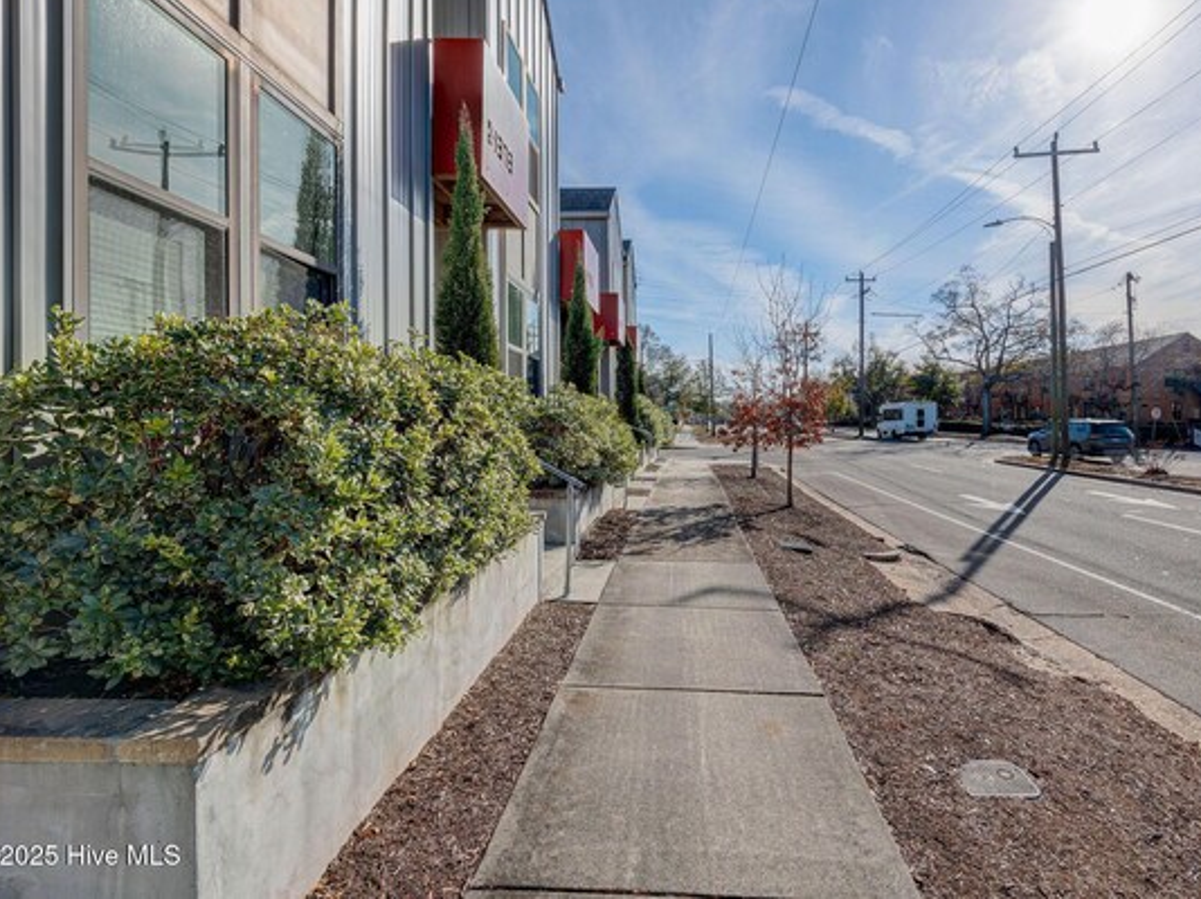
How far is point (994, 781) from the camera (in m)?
3.041
